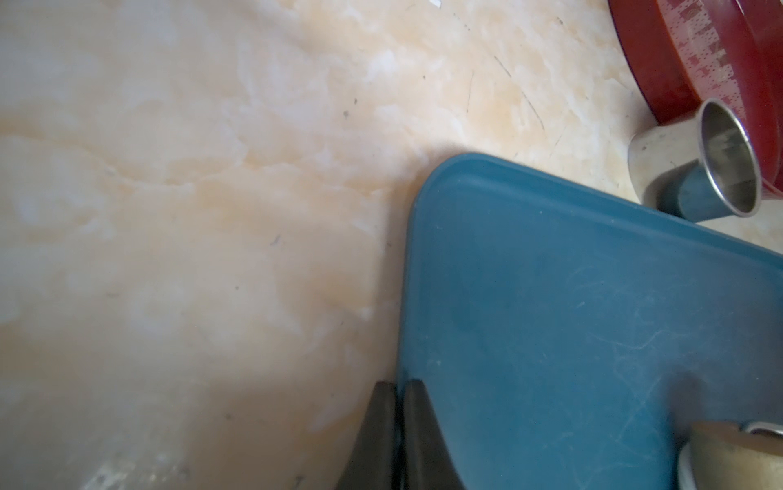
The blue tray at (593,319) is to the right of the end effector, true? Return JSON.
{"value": true}
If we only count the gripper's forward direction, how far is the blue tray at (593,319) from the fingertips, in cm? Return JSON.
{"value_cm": 4.4}
